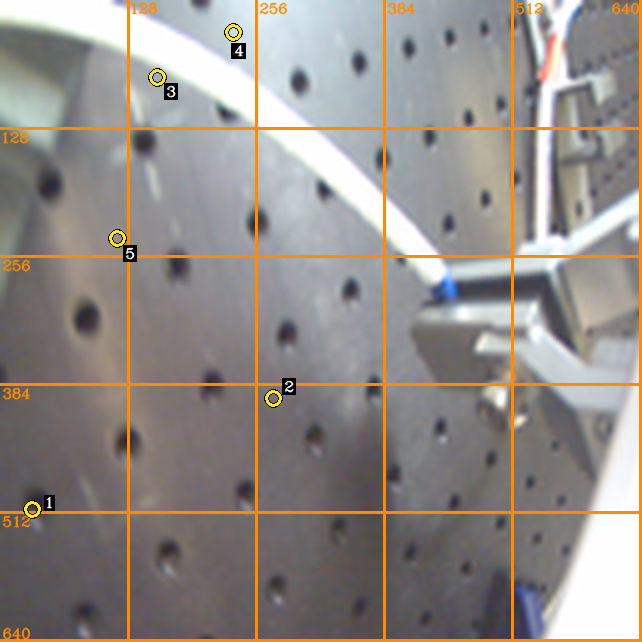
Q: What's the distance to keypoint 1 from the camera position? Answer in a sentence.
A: The camera is 10.9 centimetres from keypoint 1.
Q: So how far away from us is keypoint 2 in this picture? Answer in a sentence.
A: It's 14.3 centimetres away.
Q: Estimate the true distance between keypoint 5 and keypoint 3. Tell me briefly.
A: Close to 3.2 centimetres.
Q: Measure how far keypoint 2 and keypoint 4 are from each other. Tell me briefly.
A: Straight line: 7.6 centimetres.
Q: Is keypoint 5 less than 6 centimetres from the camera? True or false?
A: False.
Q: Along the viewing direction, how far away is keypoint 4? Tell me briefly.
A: Approximately 13.3 centimetres.
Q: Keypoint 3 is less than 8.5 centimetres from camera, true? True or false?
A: False.
